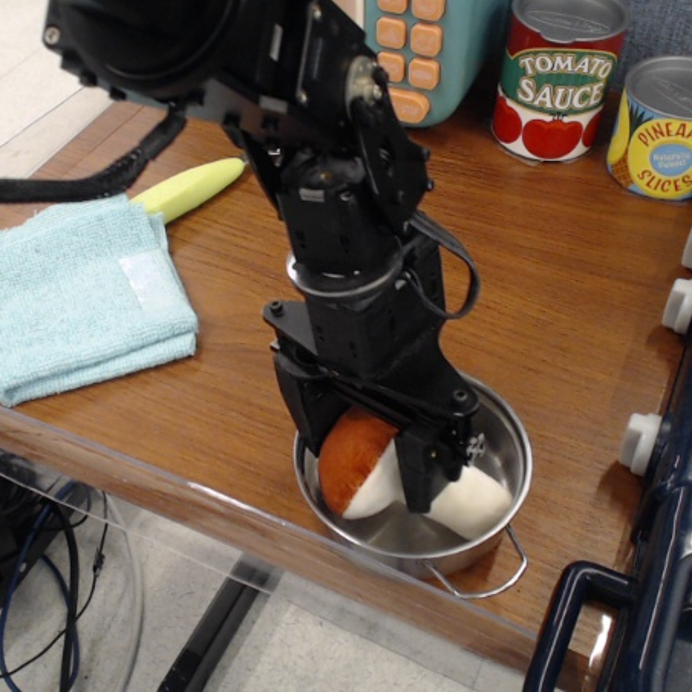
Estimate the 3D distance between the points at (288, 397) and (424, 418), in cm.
7.1
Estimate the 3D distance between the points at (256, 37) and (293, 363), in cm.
16.7
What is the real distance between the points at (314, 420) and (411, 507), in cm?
5.5
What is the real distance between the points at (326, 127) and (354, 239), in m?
0.049
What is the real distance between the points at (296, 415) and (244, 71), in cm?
19.1
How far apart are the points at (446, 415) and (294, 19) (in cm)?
15.3
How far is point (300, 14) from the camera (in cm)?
23.9
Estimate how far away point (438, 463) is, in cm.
34.1
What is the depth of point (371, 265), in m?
0.308
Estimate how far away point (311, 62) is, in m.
0.242
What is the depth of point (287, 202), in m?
0.298
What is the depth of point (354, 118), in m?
0.265
